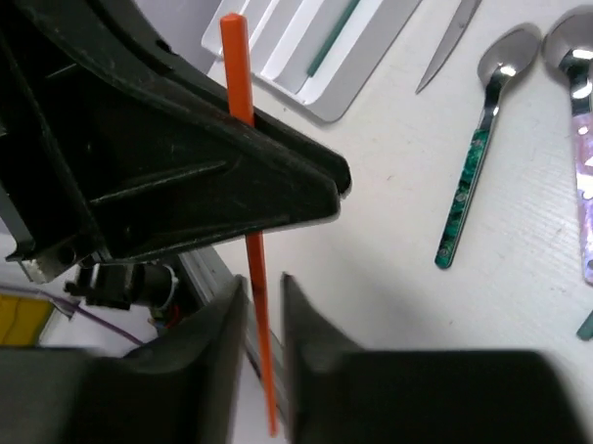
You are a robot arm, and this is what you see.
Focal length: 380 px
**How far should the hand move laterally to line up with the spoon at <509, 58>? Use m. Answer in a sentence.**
To line the gripper up with the spoon at <509, 58>, it needs to move 0.187 meters right.

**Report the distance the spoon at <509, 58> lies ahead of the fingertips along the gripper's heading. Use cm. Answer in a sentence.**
The approach depth from the fingertips to the spoon at <509, 58> is about 22.2 centimeters.

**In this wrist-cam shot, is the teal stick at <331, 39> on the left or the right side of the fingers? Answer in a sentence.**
With the gripper as reference, the teal stick at <331, 39> sits to the right.

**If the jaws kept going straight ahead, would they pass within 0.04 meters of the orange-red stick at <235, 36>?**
no

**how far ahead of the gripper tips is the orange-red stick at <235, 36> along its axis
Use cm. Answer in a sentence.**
Counting only the direction the gripper points, the orange-red stick at <235, 36> is ahead of the jaw tips by 2.9 centimeters.

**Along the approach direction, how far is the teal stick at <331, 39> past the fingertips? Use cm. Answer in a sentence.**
For the fingertips to be even with the teal stick at <331, 39>, the arm must advance 39.8 centimeters.

